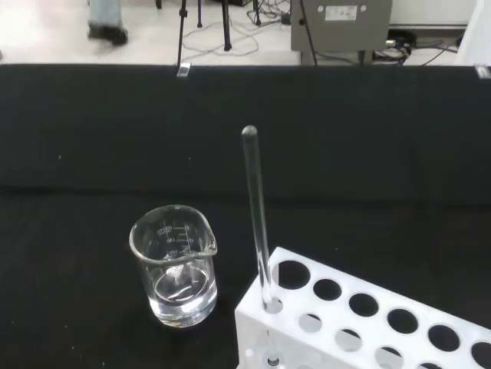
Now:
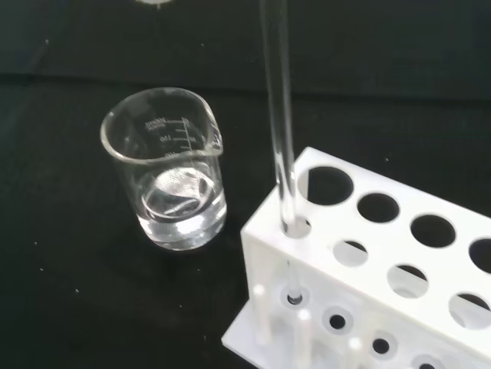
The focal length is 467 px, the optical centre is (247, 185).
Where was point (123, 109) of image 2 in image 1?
[144, 221]
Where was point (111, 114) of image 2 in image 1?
[136, 225]
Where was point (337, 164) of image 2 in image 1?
[298, 259]
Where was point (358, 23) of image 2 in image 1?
[311, 139]
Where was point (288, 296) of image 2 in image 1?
[268, 359]
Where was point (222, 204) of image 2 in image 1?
[214, 290]
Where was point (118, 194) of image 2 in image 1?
[129, 284]
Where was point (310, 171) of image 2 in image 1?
[279, 264]
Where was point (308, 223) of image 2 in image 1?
[280, 302]
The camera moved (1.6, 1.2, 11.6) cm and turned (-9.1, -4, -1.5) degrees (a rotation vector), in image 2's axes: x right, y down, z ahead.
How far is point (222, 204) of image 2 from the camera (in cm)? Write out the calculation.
In image 1: (214, 290)
Lens distortion: small
Corrected for the turn = (214, 290) rotated by (9.1, 4, 1.5) degrees = (245, 214)
Disparity in x = 245 − 222 = 23 px
Pixels from centre = 245 − 247 = -2 px
Depth = (focal length × move right − pixels from centre × move ahead) / disparity = (467 × 1.6 − (-2) × 11.6) / 23 = (747.2 − (-23.2)) / 23 = 770.4 / 23 = 33.5 cm
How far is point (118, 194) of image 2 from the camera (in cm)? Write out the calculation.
In image 1: (129, 284)
Lens distortion: small
Corrected for the turn = (129, 284) rotated by (9.1, 4, 1.5) degrees = (164, 205)
Disparity in x = 164 − 118 = 46 px
Pixels from centre = 164 − 247 = -83 px
Depth = (focal length × move right − pixels from centre × move ahead) / disparity = (467 × 1.6 − (-83) × 11.6) / 46 = (747.2 − (-962.8)) / 46 = 1710 / 46 = 37.2 cm
